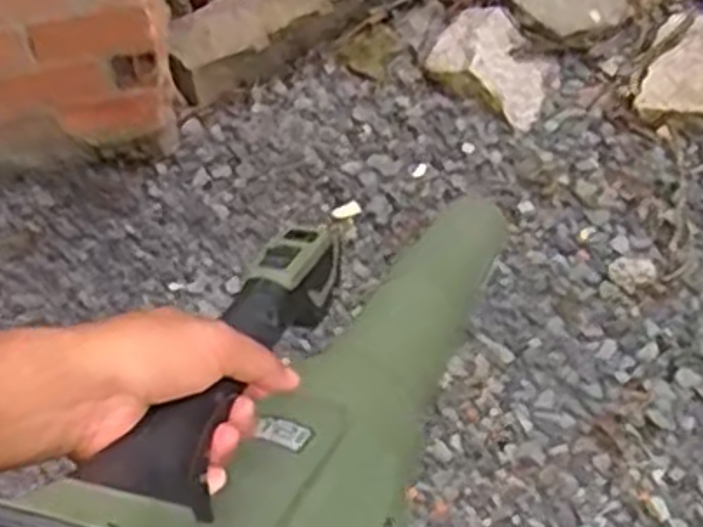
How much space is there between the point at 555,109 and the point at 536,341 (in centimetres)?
46.0

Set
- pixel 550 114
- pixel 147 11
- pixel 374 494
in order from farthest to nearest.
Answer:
pixel 550 114 > pixel 147 11 > pixel 374 494

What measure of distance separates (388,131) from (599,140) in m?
0.356

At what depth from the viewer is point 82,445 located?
461mm

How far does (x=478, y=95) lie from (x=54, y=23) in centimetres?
73.5

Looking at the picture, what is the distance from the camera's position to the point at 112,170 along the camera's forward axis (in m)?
1.670

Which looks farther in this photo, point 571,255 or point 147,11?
point 571,255

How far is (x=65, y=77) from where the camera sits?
1.482 meters

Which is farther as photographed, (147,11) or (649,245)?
(649,245)

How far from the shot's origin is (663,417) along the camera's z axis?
4.715 feet

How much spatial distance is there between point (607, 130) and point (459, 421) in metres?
0.592

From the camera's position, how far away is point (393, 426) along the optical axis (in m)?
0.704

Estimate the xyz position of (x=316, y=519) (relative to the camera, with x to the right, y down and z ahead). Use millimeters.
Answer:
(-21, 149, 601)

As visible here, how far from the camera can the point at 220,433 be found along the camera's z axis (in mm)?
504

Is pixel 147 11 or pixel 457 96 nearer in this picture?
pixel 147 11

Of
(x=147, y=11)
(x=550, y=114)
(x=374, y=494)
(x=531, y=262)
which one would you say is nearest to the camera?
(x=374, y=494)

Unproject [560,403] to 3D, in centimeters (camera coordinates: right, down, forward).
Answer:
(29.5, 19.7, 145.1)

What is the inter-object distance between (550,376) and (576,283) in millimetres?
166

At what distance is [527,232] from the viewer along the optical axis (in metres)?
1.605

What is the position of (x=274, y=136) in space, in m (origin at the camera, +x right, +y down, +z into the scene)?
(-0.134, -0.221, 1.747)

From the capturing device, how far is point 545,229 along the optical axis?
1605 mm

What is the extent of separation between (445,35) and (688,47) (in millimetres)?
422

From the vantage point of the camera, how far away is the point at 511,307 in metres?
1.536
